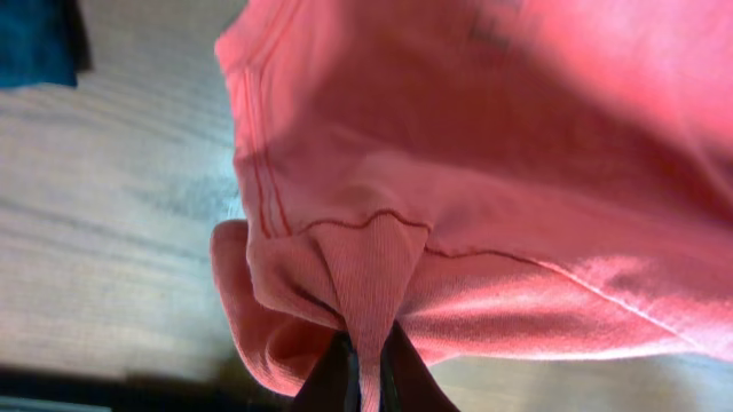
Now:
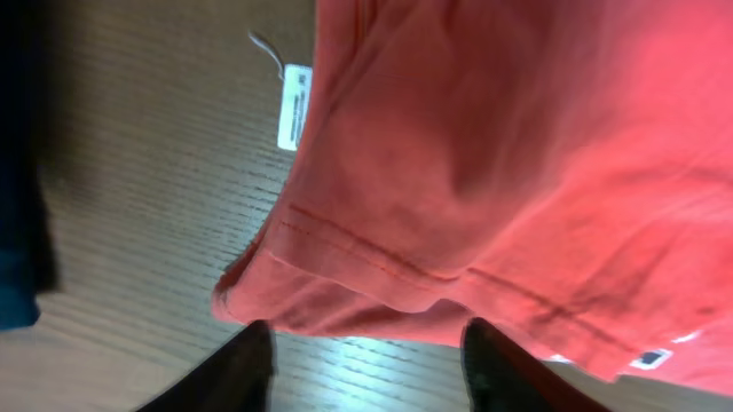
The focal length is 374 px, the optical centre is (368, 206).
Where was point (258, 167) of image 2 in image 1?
out of view
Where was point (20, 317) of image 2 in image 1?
[64, 74]
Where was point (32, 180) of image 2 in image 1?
out of view
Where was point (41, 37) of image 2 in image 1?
out of view
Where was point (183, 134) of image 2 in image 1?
out of view
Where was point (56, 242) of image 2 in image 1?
[84, 18]
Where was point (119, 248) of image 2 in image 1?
[142, 24]
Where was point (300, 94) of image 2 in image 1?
out of view
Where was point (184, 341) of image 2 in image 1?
[204, 119]
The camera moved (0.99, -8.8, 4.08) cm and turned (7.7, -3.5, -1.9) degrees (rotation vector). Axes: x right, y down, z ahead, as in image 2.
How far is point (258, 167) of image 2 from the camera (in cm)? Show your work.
Same point in image 1: out of view, so can't triangulate
Depth by eye ≈ 15.1 cm
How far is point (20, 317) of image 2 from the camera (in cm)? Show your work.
Same point in image 1: (64, 74)
Lens distortion: small
With the camera's turn undone = (64, 74) rotated by (-7.7, 3.5, 1.9) degrees = (114, 124)
Parallax in y = 124 − 317 = -193 px
Pixels from centre = 124 − 206 = -82 px
Depth = (focal length × move down − pixels from centre × move ahead) / parallax = (374 × (-8.8) − (-82) × 4.08) / (-193) = (-3291.2 − (-334.56)) / (-193) = -2956.64 / (-193) = 15.3 cm
